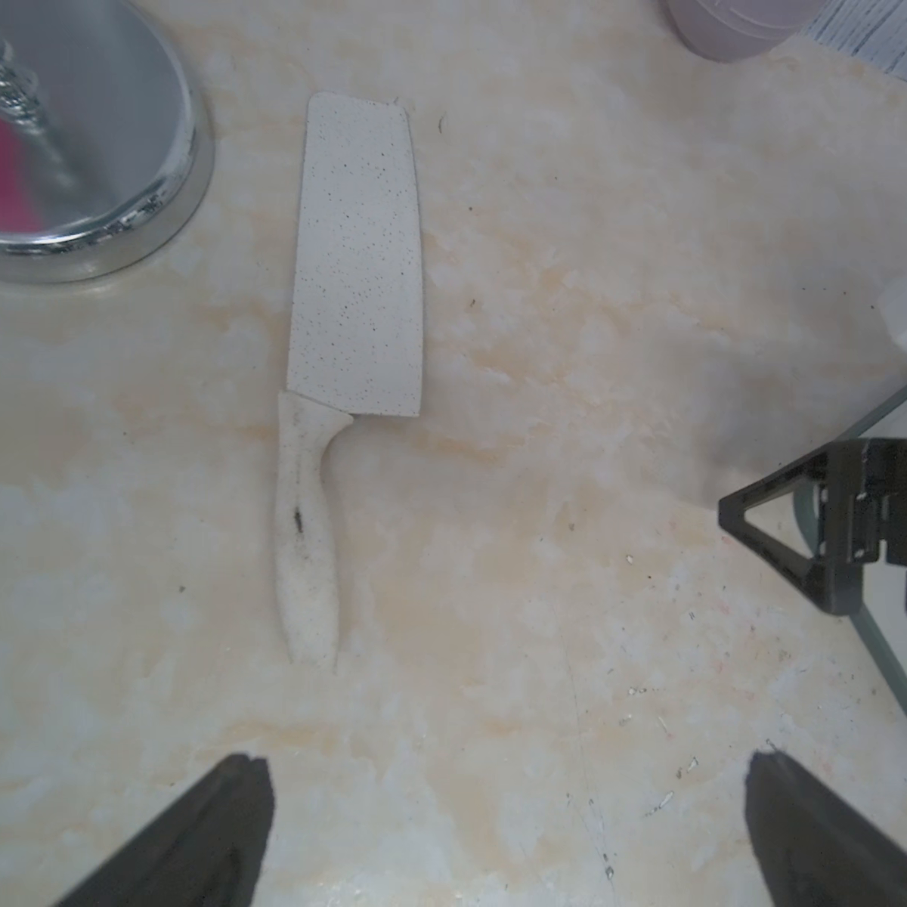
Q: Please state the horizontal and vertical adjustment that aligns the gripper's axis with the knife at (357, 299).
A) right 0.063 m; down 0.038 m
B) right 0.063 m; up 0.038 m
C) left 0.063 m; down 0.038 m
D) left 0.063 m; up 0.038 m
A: D
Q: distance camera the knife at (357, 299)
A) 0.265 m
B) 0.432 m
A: A
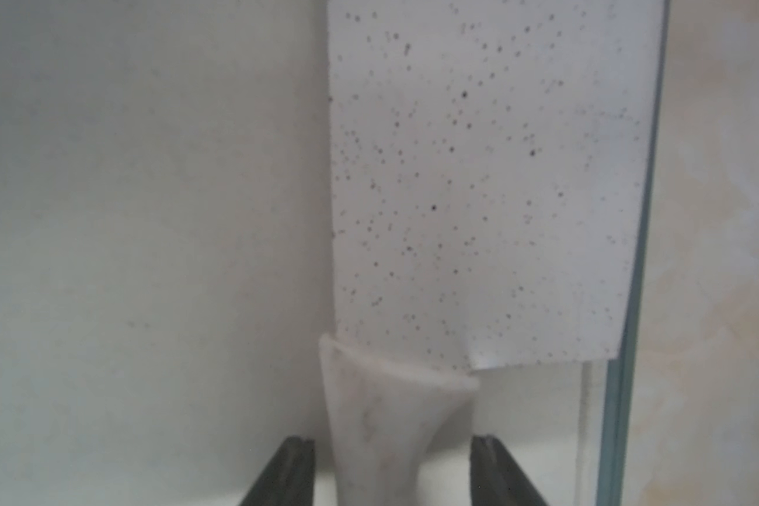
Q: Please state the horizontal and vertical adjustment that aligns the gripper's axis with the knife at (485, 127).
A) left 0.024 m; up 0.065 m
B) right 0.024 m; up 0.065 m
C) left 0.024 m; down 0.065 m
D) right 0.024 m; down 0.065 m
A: B
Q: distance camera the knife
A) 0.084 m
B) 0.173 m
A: A
